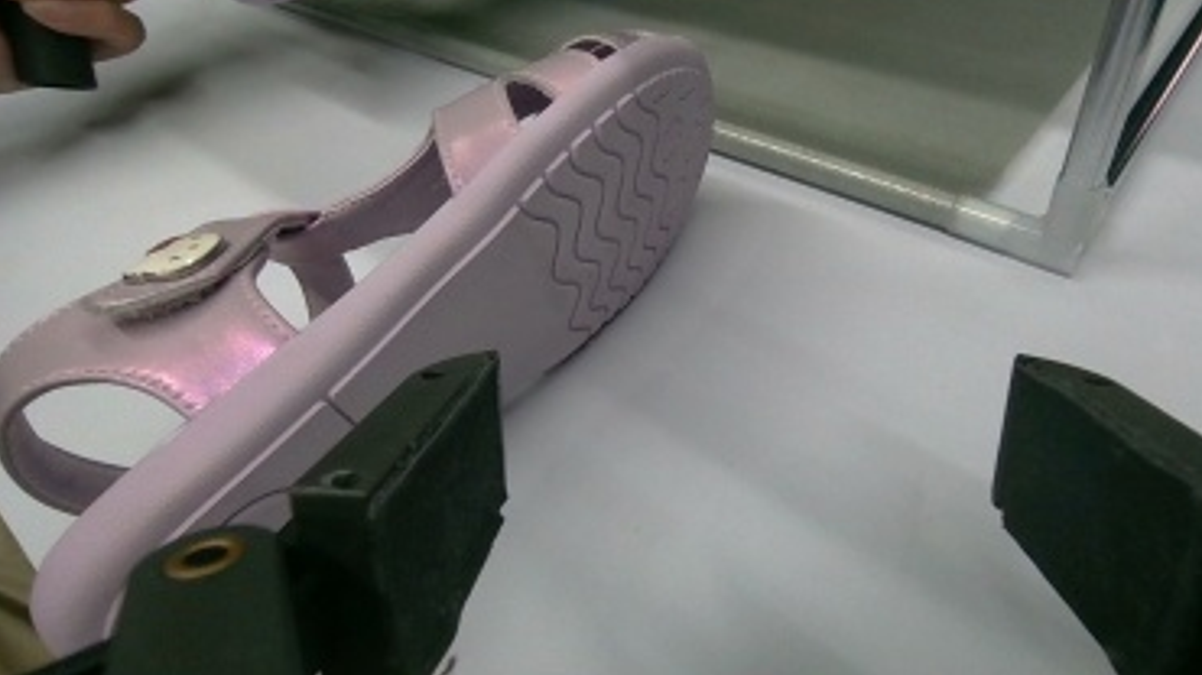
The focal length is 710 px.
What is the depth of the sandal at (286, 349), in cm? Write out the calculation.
Actual span ≈ 16.4 cm
Opposite edges: (37, 496), (709, 102)
Apparent span = √((709 - 37)² + (496 - 102)²) = 779 px
Depth = focal length · actual span / apparent span = 710 · 16.4 / 779 = 14.9 cm
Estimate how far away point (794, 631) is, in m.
0.14
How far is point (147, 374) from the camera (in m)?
0.12
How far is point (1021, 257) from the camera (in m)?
0.19
